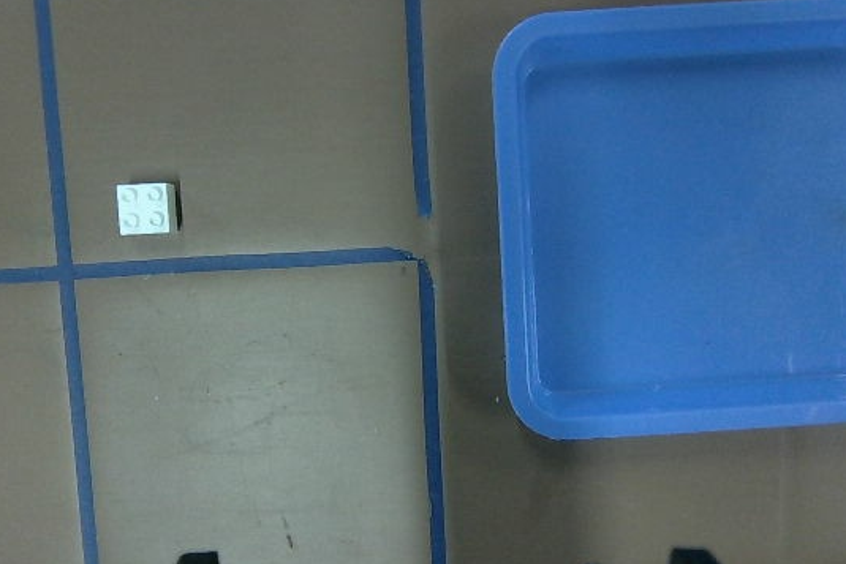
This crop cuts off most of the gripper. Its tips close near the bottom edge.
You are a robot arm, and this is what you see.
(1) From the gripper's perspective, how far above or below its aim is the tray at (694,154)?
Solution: Shift 11.3 cm up to line up.
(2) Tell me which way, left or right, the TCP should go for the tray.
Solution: Looks like right.
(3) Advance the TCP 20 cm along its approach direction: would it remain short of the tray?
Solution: Yes
